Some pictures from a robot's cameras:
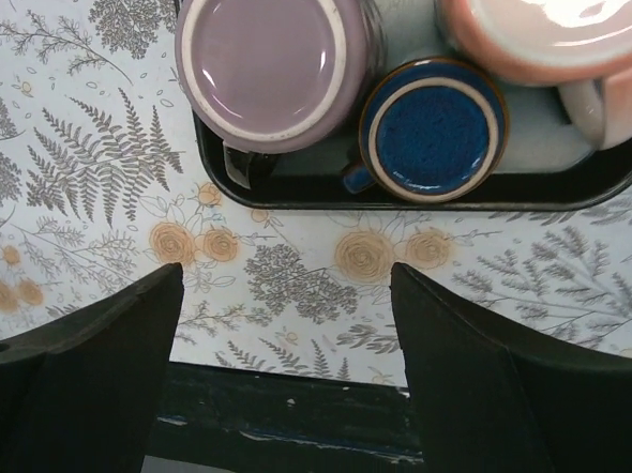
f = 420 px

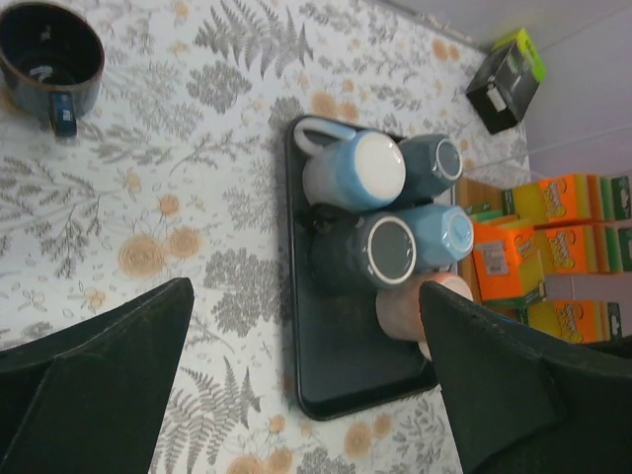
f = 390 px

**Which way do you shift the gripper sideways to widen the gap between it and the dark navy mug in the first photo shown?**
Left.

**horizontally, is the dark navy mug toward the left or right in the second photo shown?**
Left.

